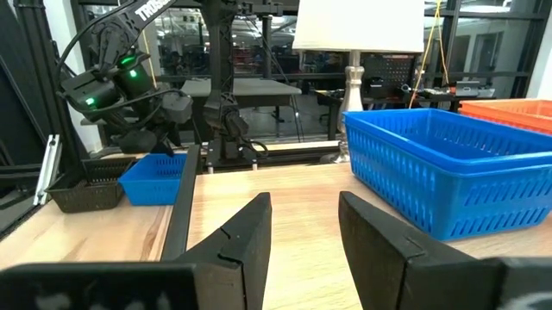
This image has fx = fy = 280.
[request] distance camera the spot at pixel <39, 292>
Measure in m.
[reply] Roughly 0.036 m.
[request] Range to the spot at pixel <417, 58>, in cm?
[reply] Roughly 252.6 cm.
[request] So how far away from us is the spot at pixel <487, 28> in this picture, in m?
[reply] Roughly 3.931 m.
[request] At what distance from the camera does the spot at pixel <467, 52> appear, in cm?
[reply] Roughly 397.1 cm.
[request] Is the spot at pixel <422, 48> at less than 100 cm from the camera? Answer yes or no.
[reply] Yes.
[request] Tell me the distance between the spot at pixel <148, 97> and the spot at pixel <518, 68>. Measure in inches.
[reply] Roughly 211.5 in.
